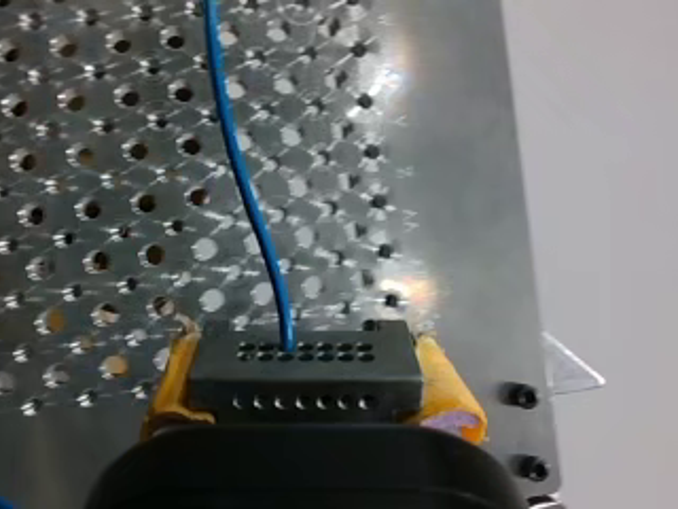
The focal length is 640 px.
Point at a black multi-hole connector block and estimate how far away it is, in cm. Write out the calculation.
Pixel: (350, 378)
Opposite edges: (191, 373), (418, 370)
Size in the image = sqrt((418 - 191)**2 + (373 - 370)**2) = 227 px
Real size ~ 3.9 cm
Depth = focal length * real size / size in the image = 640 * 3.9 / 227 = 11.0 cm
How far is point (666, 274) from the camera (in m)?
0.287
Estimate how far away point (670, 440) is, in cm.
29.0
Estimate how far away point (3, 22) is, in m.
0.232
